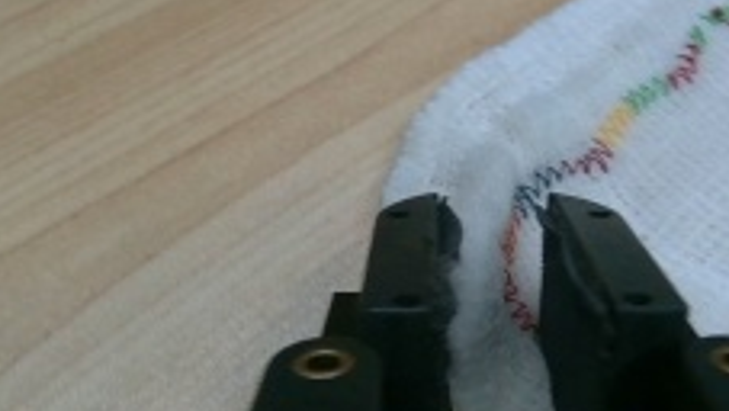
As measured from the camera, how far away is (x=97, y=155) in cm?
12.8

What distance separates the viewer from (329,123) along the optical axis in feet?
0.43

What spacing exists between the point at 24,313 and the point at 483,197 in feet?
0.24

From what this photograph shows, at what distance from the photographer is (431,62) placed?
0.14 m

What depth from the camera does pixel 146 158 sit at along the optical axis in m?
0.13

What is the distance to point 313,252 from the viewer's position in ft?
0.38

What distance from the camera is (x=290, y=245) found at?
0.386 feet

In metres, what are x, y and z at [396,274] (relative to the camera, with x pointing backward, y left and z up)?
(-0.083, -0.004, -0.008)

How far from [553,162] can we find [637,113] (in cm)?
2.1

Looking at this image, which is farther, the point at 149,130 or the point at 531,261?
the point at 149,130

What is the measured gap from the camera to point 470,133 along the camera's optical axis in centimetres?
11.2

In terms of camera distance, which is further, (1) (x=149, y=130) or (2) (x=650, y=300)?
(1) (x=149, y=130)

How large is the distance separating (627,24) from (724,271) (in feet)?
0.18

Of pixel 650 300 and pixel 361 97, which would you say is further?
pixel 361 97

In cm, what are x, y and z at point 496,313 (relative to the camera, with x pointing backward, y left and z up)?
(-9.7, -1.9, -1.5)

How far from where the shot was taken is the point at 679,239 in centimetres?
10.3

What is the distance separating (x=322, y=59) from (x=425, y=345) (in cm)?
7.9

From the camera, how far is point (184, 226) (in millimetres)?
120

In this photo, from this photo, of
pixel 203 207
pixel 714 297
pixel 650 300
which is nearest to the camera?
pixel 650 300

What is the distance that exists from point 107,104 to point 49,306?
0.04 metres

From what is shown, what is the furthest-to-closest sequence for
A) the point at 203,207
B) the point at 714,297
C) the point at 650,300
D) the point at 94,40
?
the point at 94,40
the point at 203,207
the point at 714,297
the point at 650,300

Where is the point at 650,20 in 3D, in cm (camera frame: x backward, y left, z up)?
(-13.5, -5.6, 3.6)

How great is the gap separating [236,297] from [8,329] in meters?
0.03
